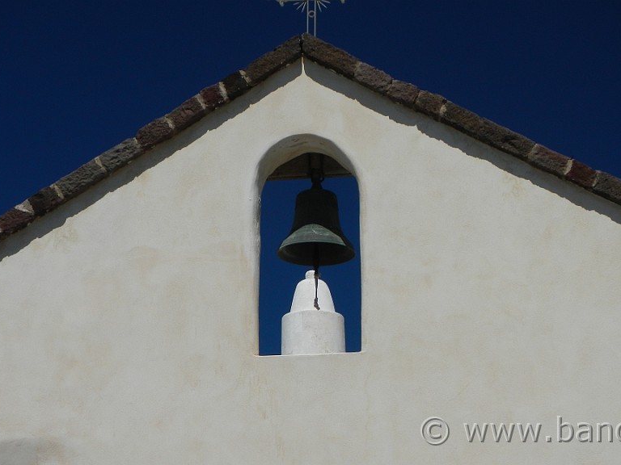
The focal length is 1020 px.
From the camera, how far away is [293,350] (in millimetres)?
7612

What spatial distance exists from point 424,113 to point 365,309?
4.64 ft

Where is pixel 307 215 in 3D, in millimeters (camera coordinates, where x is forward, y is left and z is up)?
(7957, 22, 129)

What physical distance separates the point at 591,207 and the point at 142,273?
2.97 meters

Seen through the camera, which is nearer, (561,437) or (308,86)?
(561,437)

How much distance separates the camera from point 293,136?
710cm

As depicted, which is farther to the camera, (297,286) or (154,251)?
(297,286)

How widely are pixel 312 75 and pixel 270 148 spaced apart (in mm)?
633

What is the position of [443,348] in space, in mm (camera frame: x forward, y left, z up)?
(6393, -833, -726)

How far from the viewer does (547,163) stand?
21.7 feet

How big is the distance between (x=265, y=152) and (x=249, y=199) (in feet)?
1.21

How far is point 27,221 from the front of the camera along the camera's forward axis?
700cm

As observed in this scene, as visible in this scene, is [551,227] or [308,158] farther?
[308,158]

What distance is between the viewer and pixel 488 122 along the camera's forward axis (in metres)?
6.77

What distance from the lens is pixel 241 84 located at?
7178 millimetres

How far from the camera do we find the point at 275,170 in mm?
8419

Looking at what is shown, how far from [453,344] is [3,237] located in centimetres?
314

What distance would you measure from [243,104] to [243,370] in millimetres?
1920

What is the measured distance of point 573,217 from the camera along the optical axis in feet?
21.4

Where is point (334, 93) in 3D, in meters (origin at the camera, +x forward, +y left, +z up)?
(7.18, -0.17, 0.98)

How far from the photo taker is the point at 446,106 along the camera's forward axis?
6855 mm
